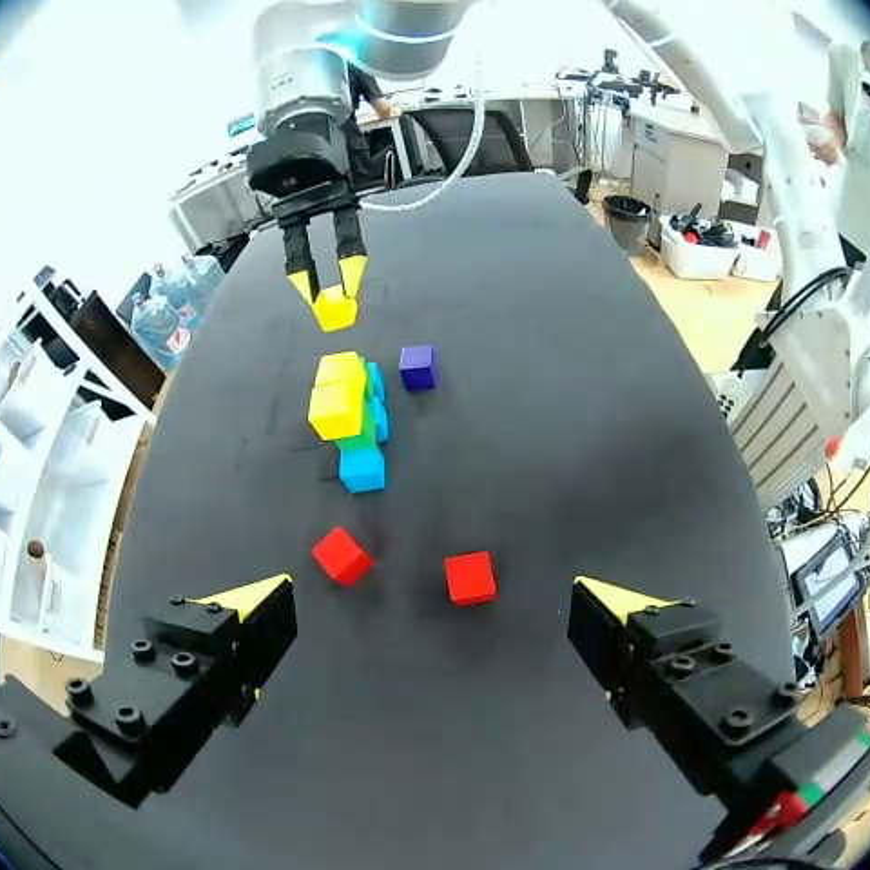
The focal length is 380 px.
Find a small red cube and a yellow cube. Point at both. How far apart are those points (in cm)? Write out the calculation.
Small red cube: pixel (468, 571), depth ≈ 24.6 cm
Yellow cube: pixel (334, 403), depth ≈ 26.6 cm
Gap in the image plane ≈ 14.9 cm
Depth gap = 26.6 - 24.6 = 2.0 cm
Distance = sqrt(gap in the image plane^2 + depth gap^2) = sqrt(14.9^2 + 2.0^2) = 15.0 cm
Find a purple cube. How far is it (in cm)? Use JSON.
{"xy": [415, 357], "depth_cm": 35.8}
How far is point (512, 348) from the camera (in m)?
0.384
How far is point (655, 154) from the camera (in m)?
1.245
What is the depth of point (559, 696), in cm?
21.1
